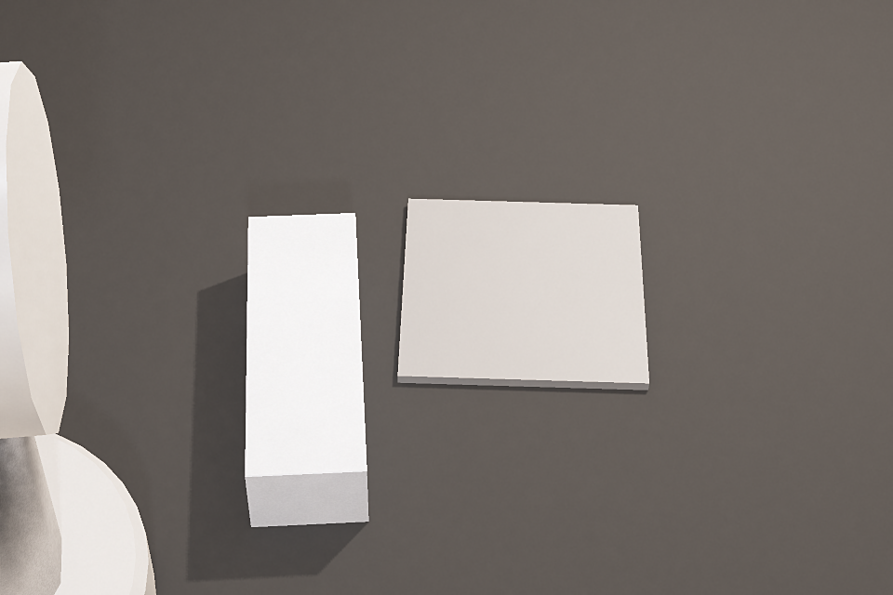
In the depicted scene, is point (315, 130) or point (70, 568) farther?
point (315, 130)

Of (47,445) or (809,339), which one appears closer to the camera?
(47,445)

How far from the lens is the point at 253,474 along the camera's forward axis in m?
0.645

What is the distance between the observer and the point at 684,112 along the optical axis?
0.832 metres

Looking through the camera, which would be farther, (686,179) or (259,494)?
(686,179)

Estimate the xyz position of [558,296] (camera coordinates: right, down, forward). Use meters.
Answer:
(0.048, -0.001, 0.746)

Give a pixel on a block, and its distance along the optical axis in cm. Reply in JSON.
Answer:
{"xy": [304, 373], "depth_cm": 67.8}

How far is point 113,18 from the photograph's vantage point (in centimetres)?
87.3

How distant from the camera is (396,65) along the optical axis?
0.852m

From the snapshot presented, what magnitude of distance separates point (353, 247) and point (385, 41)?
0.177 meters

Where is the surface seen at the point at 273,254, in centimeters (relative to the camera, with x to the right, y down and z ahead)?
(-7.1, -1.8, 72.0)

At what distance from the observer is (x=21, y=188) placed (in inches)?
18.70

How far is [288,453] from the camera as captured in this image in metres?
0.652

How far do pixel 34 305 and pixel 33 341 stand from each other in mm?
13

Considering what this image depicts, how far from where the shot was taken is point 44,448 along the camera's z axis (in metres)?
0.650

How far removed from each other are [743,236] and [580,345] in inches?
4.04

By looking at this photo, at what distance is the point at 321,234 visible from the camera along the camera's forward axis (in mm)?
728

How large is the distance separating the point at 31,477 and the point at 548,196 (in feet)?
1.014
